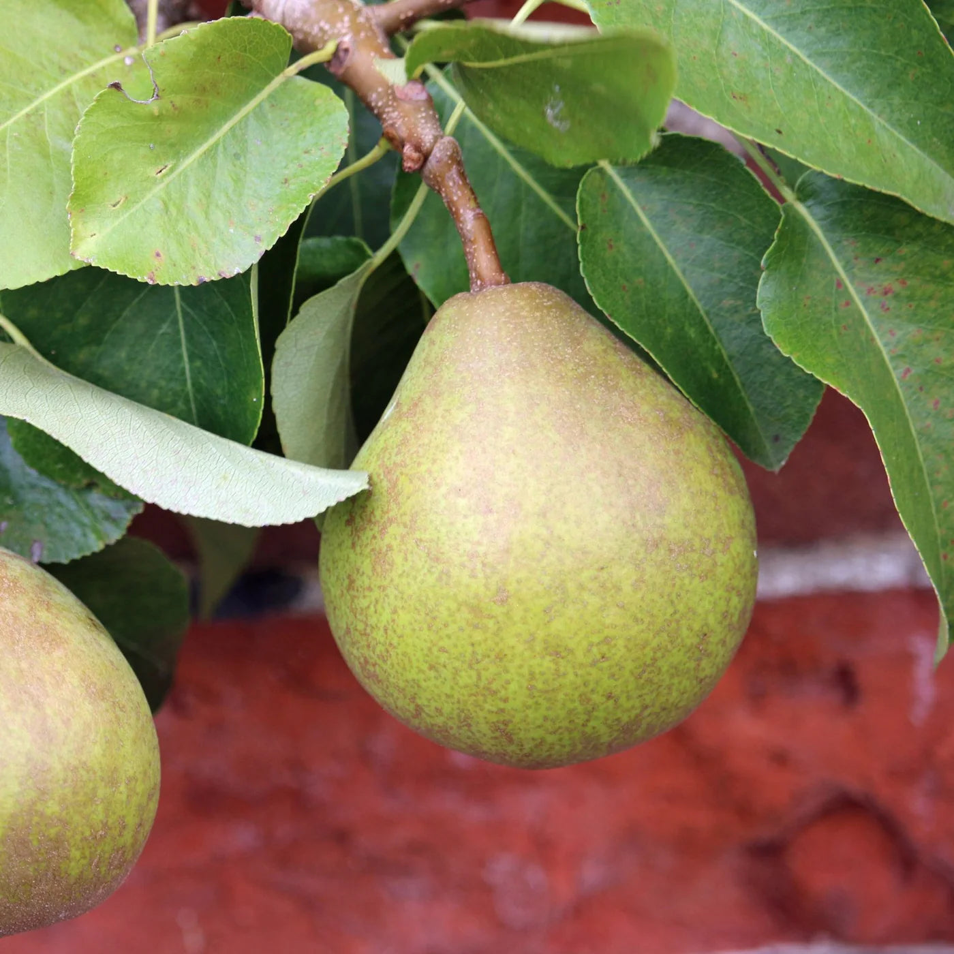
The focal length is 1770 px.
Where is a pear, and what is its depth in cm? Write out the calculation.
Location: (538, 539)
Edge pixels: (515, 287), (561, 764)
Size in pixels = sqrt((561 - 515)^2 + (764 - 287)^2) = 479 px
True size ≈ 7.9 cm
Distance from the camera = focal length * true size / size in pixels = 1770 * 7.9 / 479 = 29.2 cm
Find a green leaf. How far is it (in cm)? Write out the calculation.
Location: (696, 285)
Edge pixels: (638, 165), (781, 463)
Size in pixels = sqrt((781 - 638)^2 + (463 - 165)^2) = 331 px
True size ≈ 6.0 cm
Distance from the camera = focal length * true size / size in pixels = 1770 * 6.0 / 331 = 32.1 cm
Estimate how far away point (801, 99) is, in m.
0.29
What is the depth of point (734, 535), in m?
0.30
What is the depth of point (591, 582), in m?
0.28
